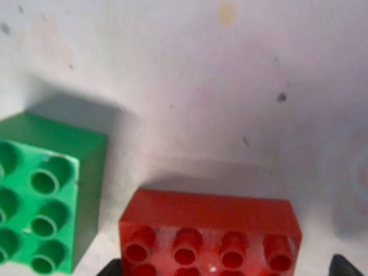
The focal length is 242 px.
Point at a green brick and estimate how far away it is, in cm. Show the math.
Location: (36, 201)
Edge pixels: (25, 266), (43, 117)
Apparent size = sqrt((43 - 25)^2 + (266 - 117)^2) = 150 px
True size ≈ 5.2 cm
Distance = focal length * true size / apparent size = 242 * 5.2 / 150 = 8.4 cm
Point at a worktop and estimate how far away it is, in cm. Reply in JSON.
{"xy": [245, 17], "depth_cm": 7.9}
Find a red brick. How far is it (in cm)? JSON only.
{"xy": [209, 253], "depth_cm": 8.8}
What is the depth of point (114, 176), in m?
0.10
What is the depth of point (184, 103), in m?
0.09
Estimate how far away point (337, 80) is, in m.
0.09
